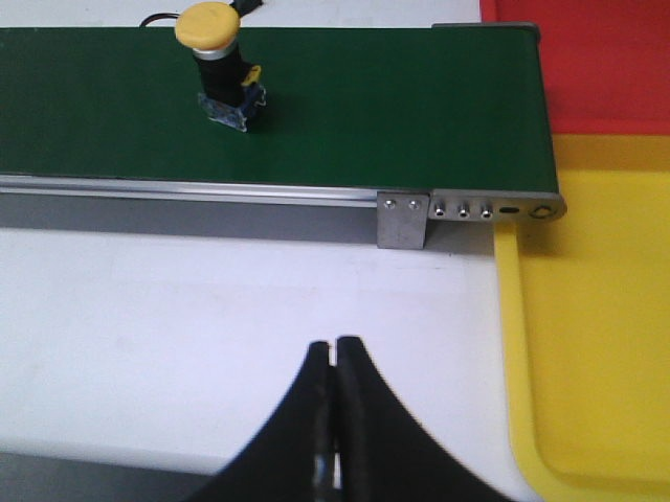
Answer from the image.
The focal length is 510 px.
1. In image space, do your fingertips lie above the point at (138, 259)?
No.
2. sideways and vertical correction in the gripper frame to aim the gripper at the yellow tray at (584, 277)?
You'd move 168mm right and 78mm down.
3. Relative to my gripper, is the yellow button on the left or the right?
It's left for the yellow button.
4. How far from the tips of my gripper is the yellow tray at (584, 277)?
Approximately 292mm.
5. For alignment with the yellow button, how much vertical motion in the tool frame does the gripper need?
81mm up.
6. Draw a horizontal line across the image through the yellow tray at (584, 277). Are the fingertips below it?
Yes.
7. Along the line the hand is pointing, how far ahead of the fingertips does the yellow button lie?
Estimated 227mm.
